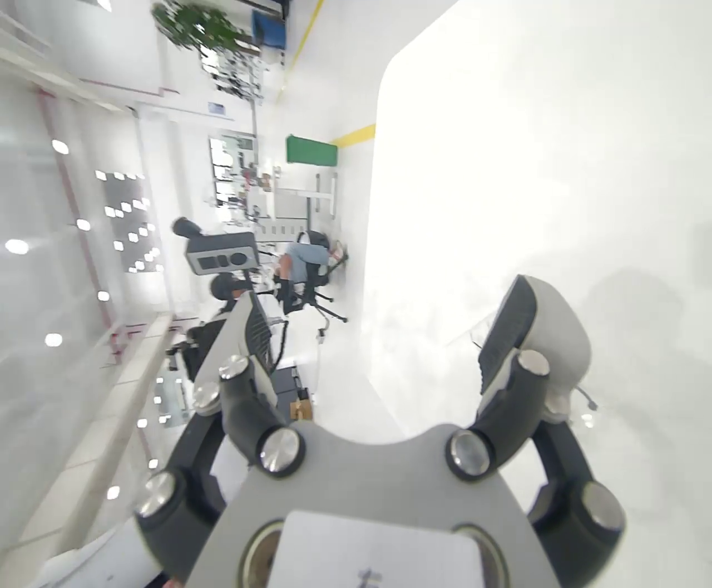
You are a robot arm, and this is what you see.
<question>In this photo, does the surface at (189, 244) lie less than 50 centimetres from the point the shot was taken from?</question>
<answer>Yes.</answer>
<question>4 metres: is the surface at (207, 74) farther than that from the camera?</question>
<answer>Yes.</answer>
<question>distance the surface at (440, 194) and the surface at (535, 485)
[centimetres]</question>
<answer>About 31.1 centimetres, straight-line.</answer>
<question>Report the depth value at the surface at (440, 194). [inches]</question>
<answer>About 12.3 inches from the camera.</answer>
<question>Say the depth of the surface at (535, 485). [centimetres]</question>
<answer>22.3 centimetres.</answer>
